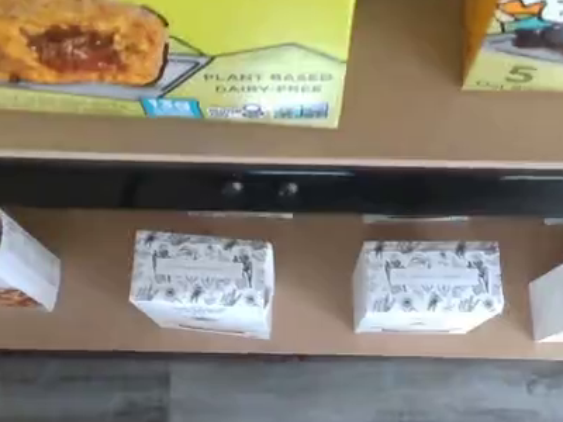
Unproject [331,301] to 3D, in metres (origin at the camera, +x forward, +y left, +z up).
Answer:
(0.931, -0.055, -0.100)

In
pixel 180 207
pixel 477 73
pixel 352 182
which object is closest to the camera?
pixel 477 73

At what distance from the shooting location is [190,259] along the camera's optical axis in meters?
0.760

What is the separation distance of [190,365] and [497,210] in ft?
2.297

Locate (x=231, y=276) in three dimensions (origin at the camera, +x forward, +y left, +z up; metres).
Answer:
(0.754, 0.045, -0.058)

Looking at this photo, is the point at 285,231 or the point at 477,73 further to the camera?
the point at 285,231

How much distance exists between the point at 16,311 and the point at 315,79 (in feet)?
2.478

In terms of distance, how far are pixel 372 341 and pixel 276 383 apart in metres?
0.133

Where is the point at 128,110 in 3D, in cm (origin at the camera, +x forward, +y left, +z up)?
(28.7, 5.1, 3.3)

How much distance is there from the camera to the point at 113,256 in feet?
3.129

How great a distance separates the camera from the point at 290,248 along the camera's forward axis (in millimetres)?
949

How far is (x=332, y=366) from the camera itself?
98.0cm

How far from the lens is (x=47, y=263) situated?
0.895 m

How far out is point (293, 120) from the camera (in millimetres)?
286

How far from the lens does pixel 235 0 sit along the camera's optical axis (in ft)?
0.726

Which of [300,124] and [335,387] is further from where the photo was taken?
[335,387]

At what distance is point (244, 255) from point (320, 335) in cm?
20.6

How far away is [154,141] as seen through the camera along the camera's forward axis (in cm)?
29.4

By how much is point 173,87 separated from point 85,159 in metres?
0.049

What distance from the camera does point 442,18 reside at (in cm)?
30.3

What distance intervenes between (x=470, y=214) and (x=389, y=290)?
1.346ft

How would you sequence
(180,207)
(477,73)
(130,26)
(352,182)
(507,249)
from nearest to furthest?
(130,26), (477,73), (352,182), (180,207), (507,249)

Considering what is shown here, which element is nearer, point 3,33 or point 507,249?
point 3,33
